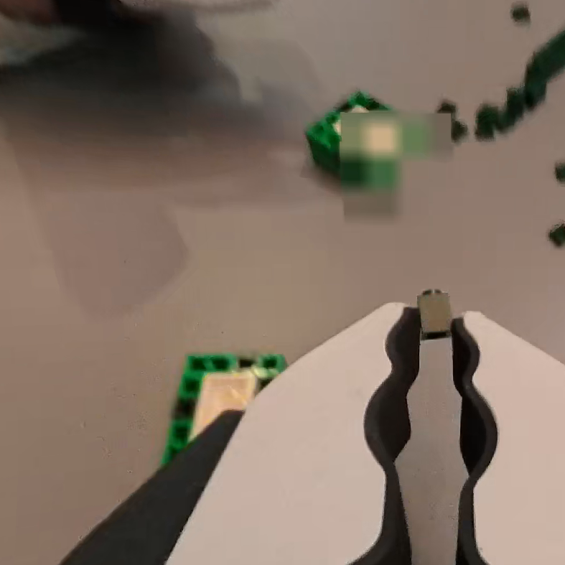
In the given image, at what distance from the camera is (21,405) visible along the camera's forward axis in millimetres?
229

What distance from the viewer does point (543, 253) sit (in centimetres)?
21.4

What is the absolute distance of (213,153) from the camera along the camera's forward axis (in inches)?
11.10

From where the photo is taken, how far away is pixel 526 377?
94mm

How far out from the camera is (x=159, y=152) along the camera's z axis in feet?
0.947
